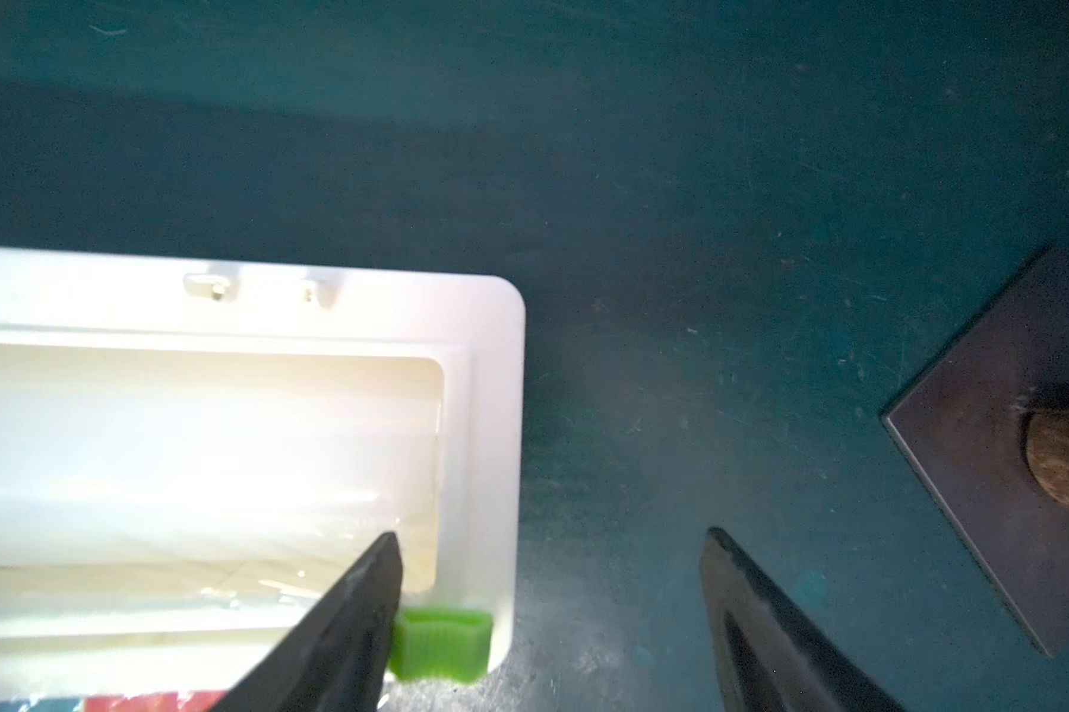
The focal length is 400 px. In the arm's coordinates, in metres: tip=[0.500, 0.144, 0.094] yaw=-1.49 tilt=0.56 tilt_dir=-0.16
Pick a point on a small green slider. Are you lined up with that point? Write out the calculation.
Small green slider: pixel (442, 639)
Going straight down, the gripper lands at: (515, 482)
Offset right in the image ≈ -0.023 m
Offset up in the image ≈ -0.009 m
Image right, in the arm's axes = (cos(yaw), sin(yaw)) = (cos(-1.49), sin(-1.49)) = (0.081, -0.997)
Image up, in the arm's axes = (-sin(yaw), cos(yaw)) = (0.997, 0.081)
Move = offset right × image right + offset up × image up = -0.023 × (0.081, -0.997) + (-0.009) × (0.997, 0.081) = (-0.011, 0.022) m
Target = tip + move = (0.500, 0.144) + (-0.011, 0.022) = (0.489, 0.166) m
Length of the move = √((-0.011)² + 0.022²) = 0.025 m
Lined up (within 0.02 m)? 0.025 ≥ 0.02, so no
